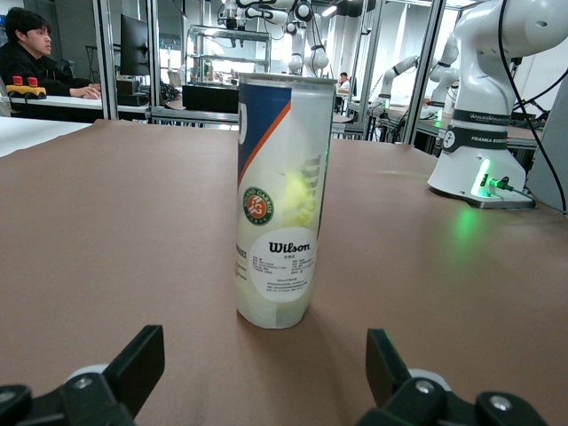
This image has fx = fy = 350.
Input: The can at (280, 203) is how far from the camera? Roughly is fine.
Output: About 0.26 m.
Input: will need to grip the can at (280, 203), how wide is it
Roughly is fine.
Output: About 0.07 m.
